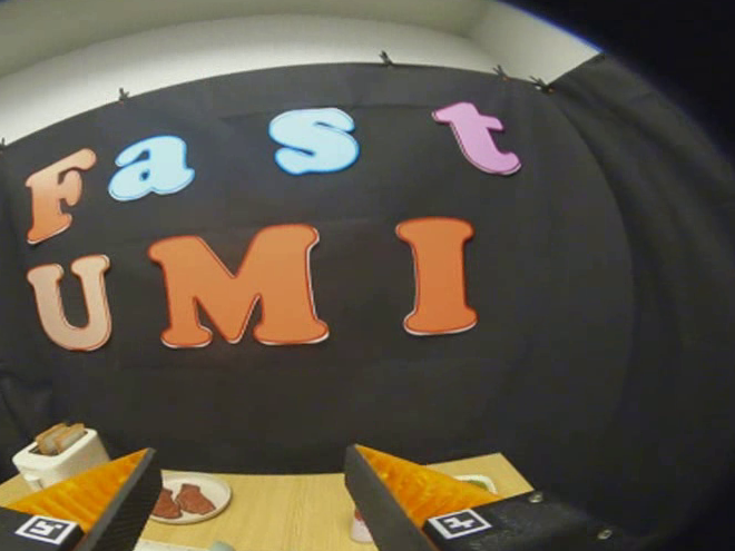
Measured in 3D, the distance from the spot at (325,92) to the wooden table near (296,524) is 99.1 cm.
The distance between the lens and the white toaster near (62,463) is 38.3 cm.
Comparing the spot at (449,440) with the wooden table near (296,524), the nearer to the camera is the wooden table near (296,524).
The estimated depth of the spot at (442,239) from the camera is 71.7 cm.
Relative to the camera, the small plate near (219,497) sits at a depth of 53.5 cm.
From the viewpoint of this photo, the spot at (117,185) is 66.1 cm away.
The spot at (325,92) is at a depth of 71.7 cm.
